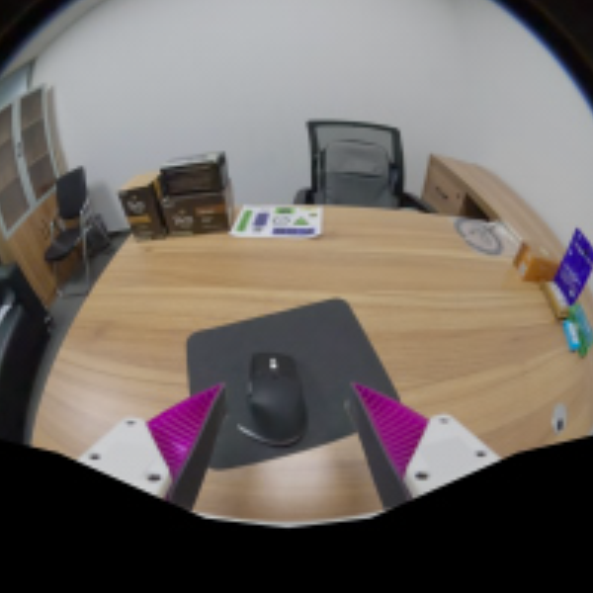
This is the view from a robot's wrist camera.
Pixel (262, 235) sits 55cm from the camera.
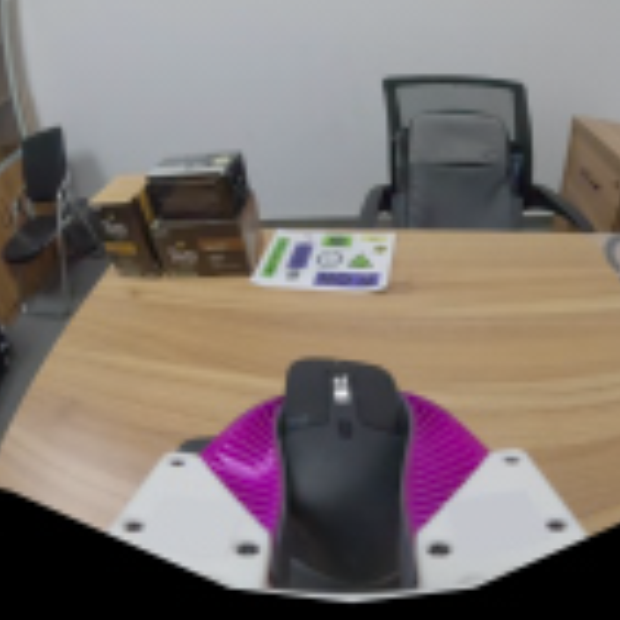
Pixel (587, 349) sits 39cm from the camera.
